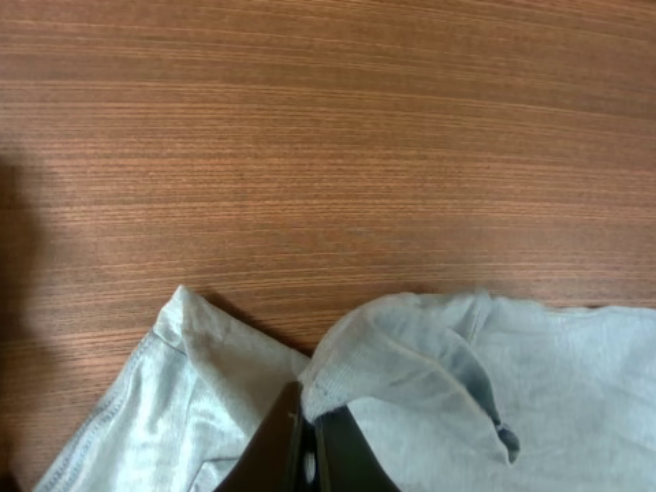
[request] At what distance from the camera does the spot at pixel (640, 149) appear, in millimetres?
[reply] 324 millimetres
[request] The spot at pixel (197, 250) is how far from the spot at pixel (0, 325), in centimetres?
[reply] 10.4 centimetres
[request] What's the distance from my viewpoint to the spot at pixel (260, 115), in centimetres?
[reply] 26.4 centimetres
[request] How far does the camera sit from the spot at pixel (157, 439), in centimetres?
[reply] 21.8 centimetres
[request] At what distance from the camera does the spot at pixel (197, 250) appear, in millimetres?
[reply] 244 millimetres
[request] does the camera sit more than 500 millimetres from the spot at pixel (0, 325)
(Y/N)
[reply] N
